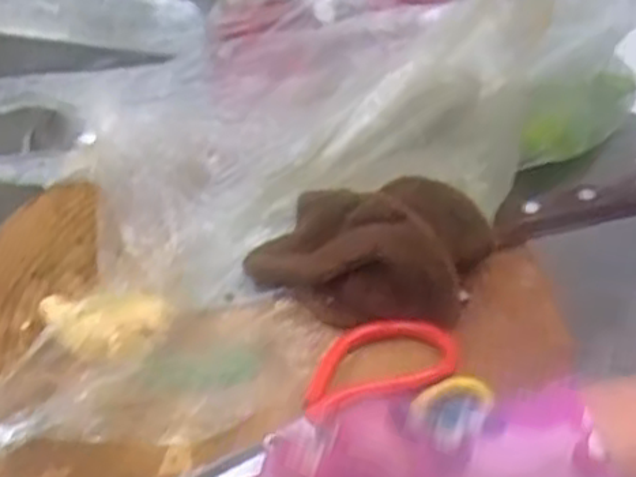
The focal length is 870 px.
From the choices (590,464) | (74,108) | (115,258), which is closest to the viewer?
(590,464)

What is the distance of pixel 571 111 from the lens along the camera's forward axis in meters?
0.789

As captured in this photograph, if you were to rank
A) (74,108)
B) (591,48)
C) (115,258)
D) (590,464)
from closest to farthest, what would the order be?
(590,464) → (115,258) → (74,108) → (591,48)

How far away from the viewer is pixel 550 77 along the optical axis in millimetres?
749

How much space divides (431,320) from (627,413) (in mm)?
237

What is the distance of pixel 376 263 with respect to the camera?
21.15 inches

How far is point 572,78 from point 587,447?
1.734 ft

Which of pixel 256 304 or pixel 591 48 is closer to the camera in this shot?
pixel 256 304

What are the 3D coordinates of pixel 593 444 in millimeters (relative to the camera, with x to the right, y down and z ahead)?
(98, 74, 313)

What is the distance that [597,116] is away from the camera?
821 mm

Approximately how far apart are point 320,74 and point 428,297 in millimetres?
213

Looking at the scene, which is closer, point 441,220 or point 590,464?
point 590,464

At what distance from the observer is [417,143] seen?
0.607 m

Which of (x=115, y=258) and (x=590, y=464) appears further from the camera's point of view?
(x=115, y=258)

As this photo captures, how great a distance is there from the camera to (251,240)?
608 mm

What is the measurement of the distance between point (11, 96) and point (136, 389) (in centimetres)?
26.5

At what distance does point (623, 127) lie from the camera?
2.769ft

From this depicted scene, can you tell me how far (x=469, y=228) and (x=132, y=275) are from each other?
226 millimetres

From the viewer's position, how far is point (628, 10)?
2.549 feet

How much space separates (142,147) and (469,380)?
0.893 feet

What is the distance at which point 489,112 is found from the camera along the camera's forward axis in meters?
0.600

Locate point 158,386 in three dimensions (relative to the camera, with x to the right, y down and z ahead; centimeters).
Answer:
(-9.6, 8.9, 52.3)

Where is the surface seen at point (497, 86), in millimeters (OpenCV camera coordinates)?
(124, -104, 603)
